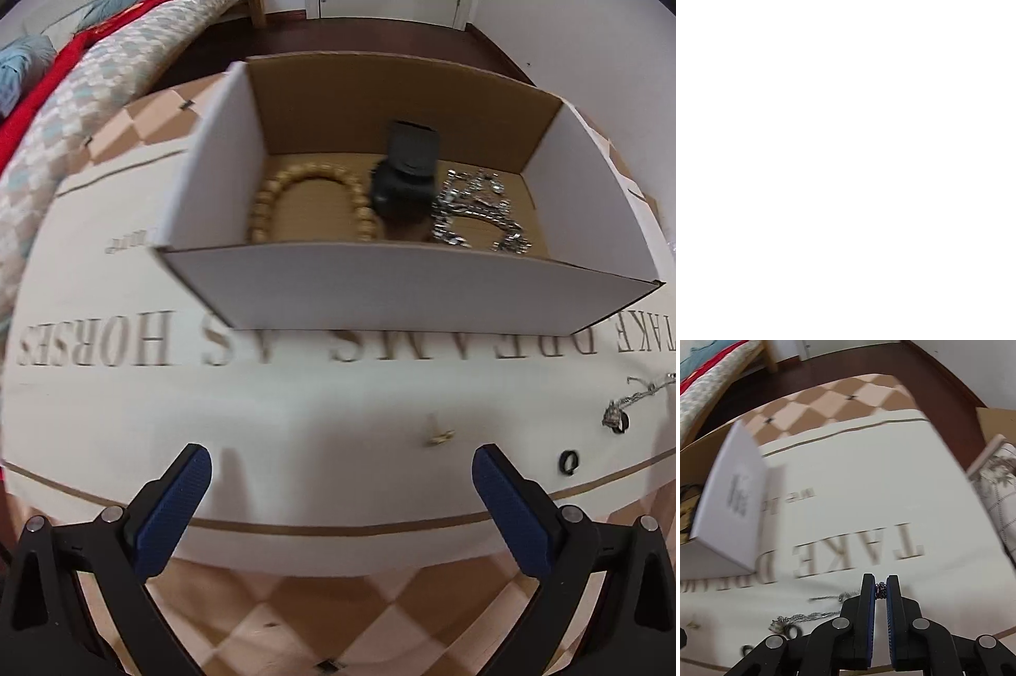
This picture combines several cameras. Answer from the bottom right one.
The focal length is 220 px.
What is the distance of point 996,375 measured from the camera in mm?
598

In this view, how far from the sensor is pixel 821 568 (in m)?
0.155

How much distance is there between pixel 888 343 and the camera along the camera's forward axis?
159.2 cm

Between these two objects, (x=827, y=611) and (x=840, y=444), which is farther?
(x=840, y=444)

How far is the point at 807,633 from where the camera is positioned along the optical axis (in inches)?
5.22

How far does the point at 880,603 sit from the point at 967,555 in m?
0.072

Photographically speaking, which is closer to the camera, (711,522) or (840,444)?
(711,522)

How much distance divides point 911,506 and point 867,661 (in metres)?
0.129

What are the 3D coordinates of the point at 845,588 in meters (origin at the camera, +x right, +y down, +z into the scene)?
(-0.003, 0.056, 0.144)

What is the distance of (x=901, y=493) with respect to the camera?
0.573ft

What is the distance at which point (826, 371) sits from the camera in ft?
4.552

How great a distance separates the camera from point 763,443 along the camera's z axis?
256 mm

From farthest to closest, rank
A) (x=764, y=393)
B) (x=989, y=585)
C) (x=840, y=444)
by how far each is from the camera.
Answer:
(x=764, y=393)
(x=840, y=444)
(x=989, y=585)

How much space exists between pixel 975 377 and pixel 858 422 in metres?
0.944

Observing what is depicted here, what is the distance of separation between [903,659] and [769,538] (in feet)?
0.500

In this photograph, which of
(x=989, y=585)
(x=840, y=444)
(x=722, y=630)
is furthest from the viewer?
(x=840, y=444)

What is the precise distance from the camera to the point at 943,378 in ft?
3.529

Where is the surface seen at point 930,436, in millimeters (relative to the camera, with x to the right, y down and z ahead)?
(84, -77, 205)

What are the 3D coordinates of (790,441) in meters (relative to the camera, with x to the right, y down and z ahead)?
(-0.069, -0.079, 0.243)

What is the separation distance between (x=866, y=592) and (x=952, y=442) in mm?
872

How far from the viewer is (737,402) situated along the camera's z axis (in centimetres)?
148.1

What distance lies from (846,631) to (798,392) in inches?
13.80

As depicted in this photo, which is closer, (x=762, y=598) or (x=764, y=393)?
(x=762, y=598)
